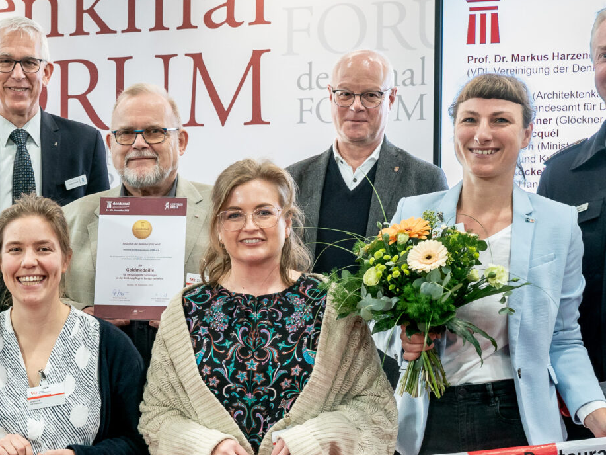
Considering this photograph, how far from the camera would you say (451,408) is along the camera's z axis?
2694mm

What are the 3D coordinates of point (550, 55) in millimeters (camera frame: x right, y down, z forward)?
(1212, -840, 5077)

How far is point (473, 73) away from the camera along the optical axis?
5.07m

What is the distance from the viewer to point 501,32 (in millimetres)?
5037

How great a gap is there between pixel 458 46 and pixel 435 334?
2.74 metres

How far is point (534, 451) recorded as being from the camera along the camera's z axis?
2.61 meters

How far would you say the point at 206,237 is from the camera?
319 centimetres

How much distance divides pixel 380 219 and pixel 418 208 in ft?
1.77

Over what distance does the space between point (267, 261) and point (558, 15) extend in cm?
300

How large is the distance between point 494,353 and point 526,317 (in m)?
0.13

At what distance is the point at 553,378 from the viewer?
283 centimetres

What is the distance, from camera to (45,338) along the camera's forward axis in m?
2.62

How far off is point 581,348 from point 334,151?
1.19 meters

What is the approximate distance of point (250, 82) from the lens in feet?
19.2

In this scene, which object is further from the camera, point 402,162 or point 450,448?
point 402,162

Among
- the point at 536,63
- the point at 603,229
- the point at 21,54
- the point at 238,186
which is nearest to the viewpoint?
the point at 238,186

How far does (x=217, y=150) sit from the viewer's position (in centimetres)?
593

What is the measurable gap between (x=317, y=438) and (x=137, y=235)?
39.9 inches

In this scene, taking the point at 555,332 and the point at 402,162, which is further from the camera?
the point at 402,162

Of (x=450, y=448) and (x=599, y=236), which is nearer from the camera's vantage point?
(x=450, y=448)

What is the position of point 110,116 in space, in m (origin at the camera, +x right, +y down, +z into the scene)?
(-1.20, -0.69, 6.00)

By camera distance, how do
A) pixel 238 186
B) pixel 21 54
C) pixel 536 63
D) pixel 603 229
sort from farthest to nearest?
pixel 536 63
pixel 21 54
pixel 603 229
pixel 238 186

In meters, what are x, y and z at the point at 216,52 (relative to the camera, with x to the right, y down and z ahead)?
(-0.52, -1.04, 5.89)
